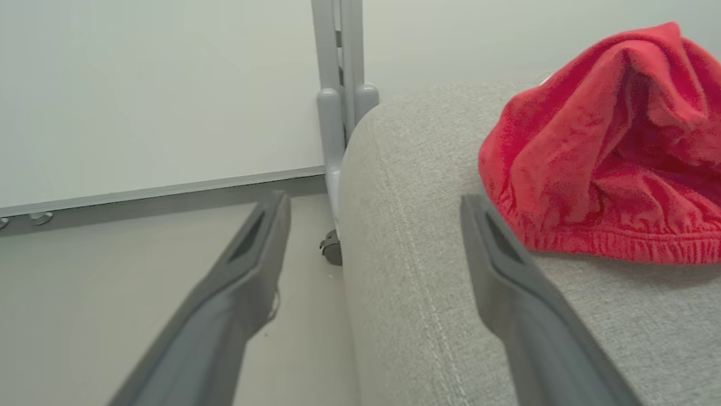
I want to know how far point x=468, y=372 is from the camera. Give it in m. 0.228 meters
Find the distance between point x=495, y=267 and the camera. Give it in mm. 87 millimeters
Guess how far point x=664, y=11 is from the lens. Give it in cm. 73.4 centimeters
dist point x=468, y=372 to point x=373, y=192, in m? 0.183 meters
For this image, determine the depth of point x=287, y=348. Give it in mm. 611 millimeters
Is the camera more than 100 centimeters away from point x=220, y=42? no
